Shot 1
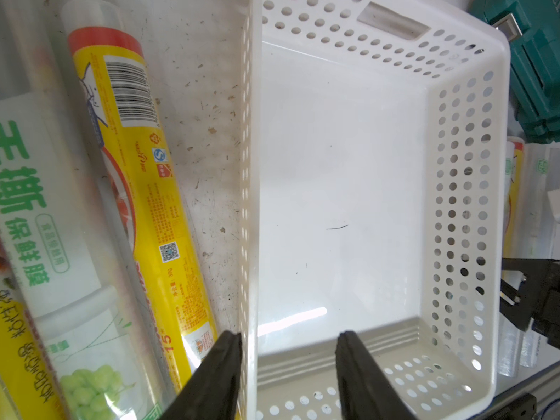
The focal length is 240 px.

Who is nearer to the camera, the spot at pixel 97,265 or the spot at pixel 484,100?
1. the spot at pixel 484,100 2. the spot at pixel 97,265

2.

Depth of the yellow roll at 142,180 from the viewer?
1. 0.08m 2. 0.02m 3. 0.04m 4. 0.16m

4.

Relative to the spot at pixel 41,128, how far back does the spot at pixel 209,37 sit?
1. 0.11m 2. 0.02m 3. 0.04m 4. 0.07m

4.

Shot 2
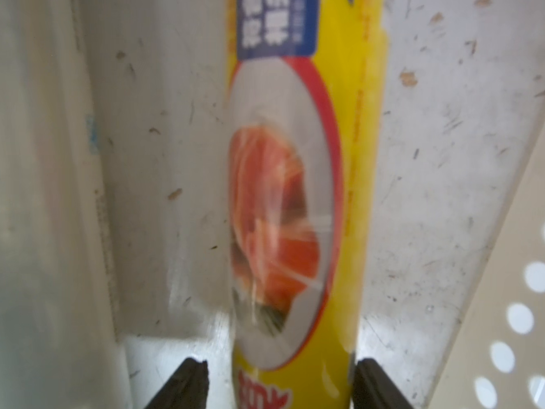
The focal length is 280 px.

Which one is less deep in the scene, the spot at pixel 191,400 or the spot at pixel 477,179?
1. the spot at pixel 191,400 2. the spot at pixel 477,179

1.

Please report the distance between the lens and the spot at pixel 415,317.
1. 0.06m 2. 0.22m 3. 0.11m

3.

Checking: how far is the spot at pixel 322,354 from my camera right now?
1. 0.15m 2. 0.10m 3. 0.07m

3.

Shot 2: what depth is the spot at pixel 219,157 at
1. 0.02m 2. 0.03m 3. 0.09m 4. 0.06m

3.

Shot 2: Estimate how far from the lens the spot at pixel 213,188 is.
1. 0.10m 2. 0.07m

1.

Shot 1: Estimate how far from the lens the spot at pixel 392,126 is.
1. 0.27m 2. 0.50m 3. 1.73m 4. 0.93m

1.

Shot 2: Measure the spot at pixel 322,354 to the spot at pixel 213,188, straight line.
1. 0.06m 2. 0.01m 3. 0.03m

1.

